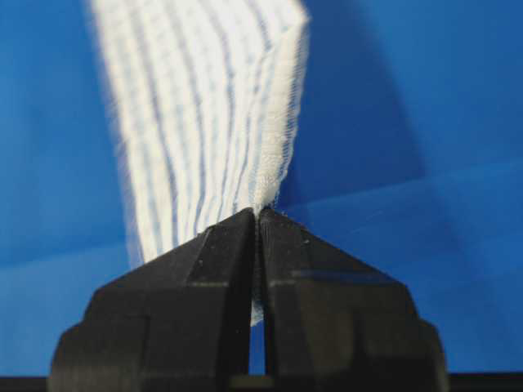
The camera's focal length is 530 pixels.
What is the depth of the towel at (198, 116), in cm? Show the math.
True size: about 10.7 cm
Opposite edges: (118, 131), (300, 97)
Apparent size = sqrt((300 - 118)^2 + (131 - 97)^2) = 185 px
Depth = focal length * true size / apparent size = 530 * 10.7 / 185 = 30.7 cm
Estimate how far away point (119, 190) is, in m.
0.30
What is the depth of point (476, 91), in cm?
28.9
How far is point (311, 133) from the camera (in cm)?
29.6
